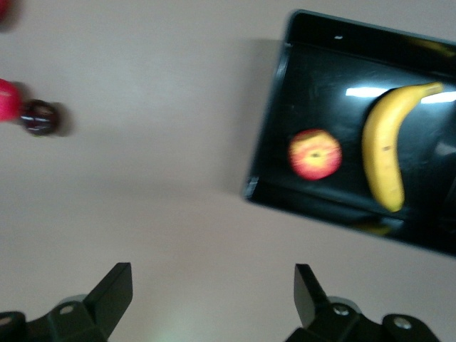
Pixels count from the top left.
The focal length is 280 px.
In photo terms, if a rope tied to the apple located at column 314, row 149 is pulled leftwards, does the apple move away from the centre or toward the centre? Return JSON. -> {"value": "toward the centre"}
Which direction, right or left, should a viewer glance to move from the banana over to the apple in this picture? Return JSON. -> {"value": "left"}
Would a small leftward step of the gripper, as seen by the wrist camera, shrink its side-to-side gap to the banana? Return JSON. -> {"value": "no"}
